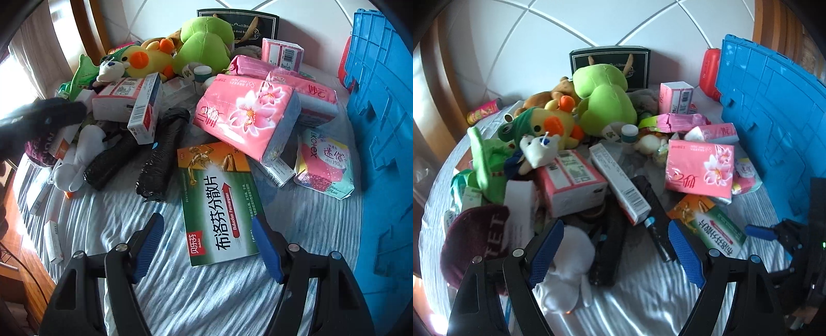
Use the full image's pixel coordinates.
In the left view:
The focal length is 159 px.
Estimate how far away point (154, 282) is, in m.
0.14
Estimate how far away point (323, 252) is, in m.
0.14
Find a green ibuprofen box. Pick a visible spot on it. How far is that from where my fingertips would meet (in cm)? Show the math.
Where the fingertips would meet: at (207, 218), depth ~ 12.9 cm
Green ibuprofen box: at (219, 207), depth ~ 16.3 cm
Forward = object depth - fingertip depth = 16.3 - 12.9 = 3.4 cm
Right of the fingertips ~ 1.3 cm
Down from the fingertips ~ -0.3 cm
Distance = sqrt(forward**2 + right**2 + down**2) = sqrt(3.4**2 + 1.3**2 + (-0.3)**2) = 3.7 cm
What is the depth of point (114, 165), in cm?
19.9
